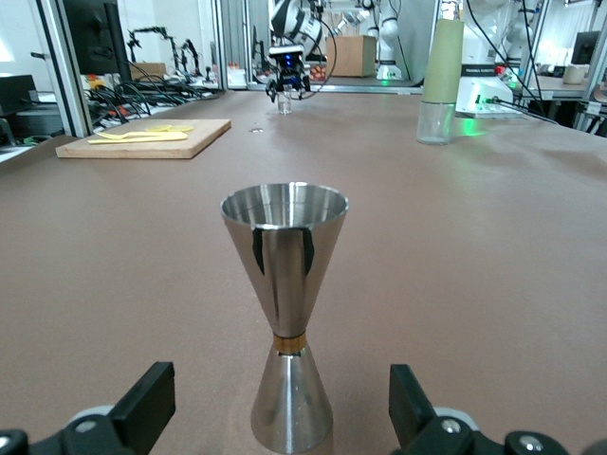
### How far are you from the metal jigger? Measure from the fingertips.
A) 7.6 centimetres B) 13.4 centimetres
A

